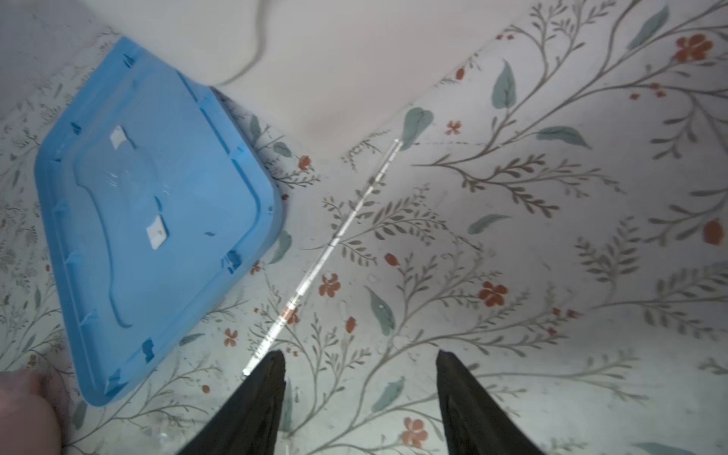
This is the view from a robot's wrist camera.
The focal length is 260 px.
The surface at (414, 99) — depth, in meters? 0.180 m
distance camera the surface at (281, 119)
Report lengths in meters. 0.131 m
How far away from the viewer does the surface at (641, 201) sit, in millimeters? 133 mm
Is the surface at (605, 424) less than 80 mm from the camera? no
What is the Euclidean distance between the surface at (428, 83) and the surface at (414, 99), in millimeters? 12 mm
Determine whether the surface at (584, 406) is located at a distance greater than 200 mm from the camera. no
